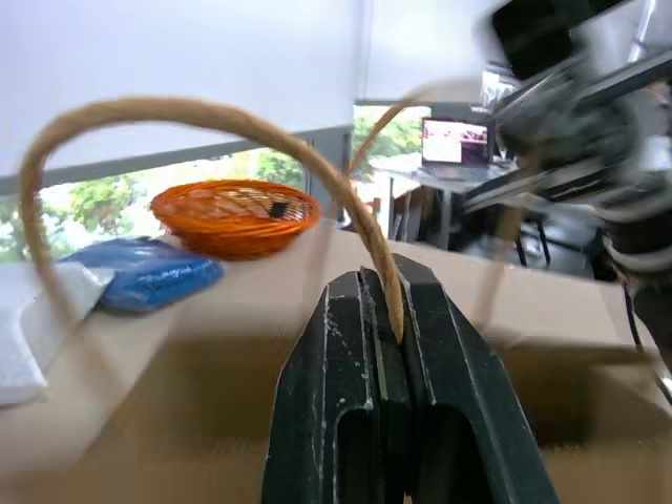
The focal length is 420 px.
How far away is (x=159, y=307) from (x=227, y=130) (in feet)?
1.60

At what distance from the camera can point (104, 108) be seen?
0.07 metres

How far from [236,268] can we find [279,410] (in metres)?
0.57

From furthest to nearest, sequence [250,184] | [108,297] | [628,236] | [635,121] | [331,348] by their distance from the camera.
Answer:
[250,184], [108,297], [628,236], [635,121], [331,348]

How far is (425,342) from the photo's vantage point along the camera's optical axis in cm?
6.3

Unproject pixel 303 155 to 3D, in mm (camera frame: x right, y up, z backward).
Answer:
(-5, 15, -66)

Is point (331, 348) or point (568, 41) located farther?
point (568, 41)

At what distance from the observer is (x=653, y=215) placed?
9.74 inches

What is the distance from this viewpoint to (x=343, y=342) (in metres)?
0.06

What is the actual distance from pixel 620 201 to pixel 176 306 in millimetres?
458

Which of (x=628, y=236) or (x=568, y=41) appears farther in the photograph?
(x=628, y=236)

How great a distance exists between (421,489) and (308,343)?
27 mm

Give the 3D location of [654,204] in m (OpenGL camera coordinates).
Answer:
(0.187, 0.028, -0.241)

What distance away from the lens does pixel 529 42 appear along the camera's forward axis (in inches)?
7.17

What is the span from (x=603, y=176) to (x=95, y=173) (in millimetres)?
740

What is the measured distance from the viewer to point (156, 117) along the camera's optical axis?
64 millimetres

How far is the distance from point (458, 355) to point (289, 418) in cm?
2.6

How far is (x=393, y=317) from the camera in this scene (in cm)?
6.9

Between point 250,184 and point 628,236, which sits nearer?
point 628,236

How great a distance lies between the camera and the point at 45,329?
0.39 meters

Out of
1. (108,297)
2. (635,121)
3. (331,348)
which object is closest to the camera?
(331,348)

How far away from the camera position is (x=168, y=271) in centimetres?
49.3

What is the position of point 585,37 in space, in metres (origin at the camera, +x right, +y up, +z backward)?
(0.104, 0.090, -0.172)
